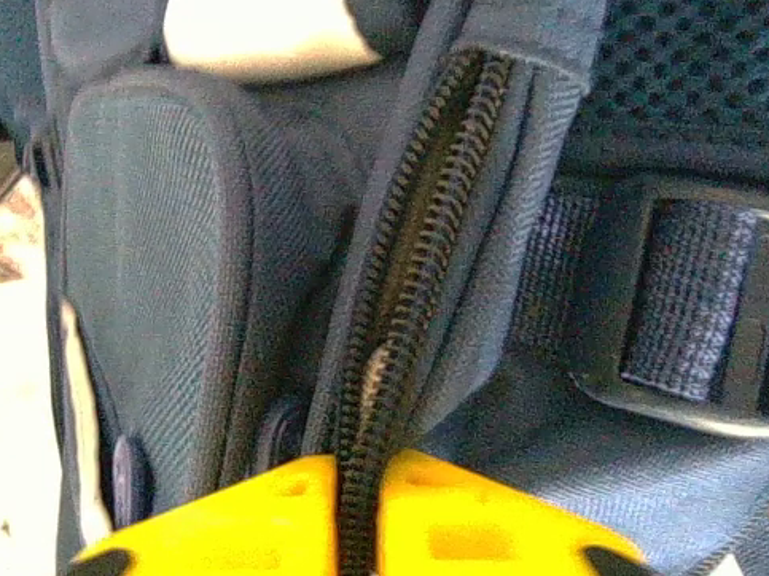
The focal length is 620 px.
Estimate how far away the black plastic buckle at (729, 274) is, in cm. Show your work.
Real size: about 4.1 cm
Endpoints: (696, 428), (748, 189)
Size in pixels = sqrt((748 - 696)^2 + (428 - 189)^2) = 245 px
Depth = focal length * real size / size in pixels = 620 * 4.1 / 245 = 10.4 cm
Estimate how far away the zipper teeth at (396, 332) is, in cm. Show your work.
Real size: about 1.0 cm
Endpoints: (354, 321), (425, 340)
Size in pixels = sqrt((425 - 354)^2 + (340 - 321)^2) = 73 px
Depth = focal length * real size / size in pixels = 620 * 1.0 / 73 = 8.5 cm
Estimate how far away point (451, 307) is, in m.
0.086
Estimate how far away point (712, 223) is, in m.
0.101
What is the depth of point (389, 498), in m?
0.074
